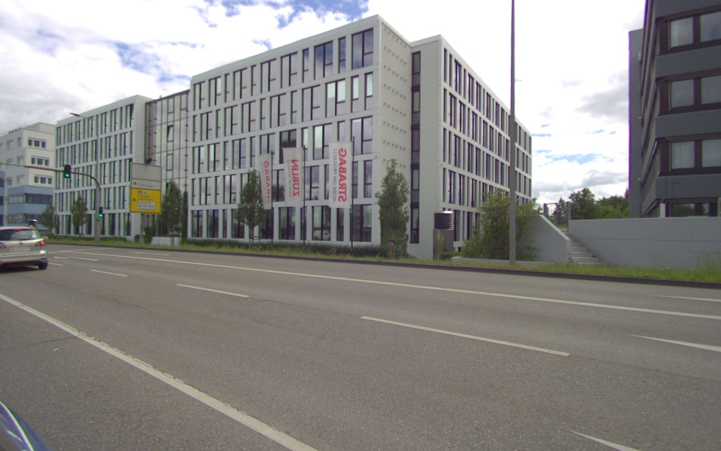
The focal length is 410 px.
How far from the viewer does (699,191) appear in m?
22.7

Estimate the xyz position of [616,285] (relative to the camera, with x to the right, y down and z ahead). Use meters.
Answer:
(5.51, 1.26, 9.12)

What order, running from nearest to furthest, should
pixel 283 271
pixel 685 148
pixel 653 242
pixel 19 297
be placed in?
pixel 19 297, pixel 283 271, pixel 653 242, pixel 685 148

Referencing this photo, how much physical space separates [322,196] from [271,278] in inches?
977

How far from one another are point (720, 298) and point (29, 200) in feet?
317

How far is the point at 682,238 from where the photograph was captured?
47.5 ft

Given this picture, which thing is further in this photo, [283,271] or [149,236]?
[149,236]

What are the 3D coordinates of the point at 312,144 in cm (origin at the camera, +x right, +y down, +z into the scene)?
(-433, -703, 3645)

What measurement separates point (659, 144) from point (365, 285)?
73.9 ft

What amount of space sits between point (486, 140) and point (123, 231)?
157 feet

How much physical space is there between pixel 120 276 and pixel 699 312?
1362cm

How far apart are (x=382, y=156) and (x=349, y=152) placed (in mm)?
8532

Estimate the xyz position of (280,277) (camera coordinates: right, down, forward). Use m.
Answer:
(-2.26, 1.42, 11.59)

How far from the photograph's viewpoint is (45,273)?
13427 millimetres

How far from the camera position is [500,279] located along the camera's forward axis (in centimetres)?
1041

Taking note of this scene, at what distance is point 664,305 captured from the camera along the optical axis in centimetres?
709

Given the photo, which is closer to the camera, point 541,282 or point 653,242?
point 541,282

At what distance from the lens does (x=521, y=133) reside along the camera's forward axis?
217 ft

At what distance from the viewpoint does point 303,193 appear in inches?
1100

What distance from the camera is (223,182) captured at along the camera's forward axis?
42.9 m

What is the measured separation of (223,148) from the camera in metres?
43.0

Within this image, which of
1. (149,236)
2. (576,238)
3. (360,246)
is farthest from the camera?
(149,236)

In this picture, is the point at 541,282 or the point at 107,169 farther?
the point at 107,169
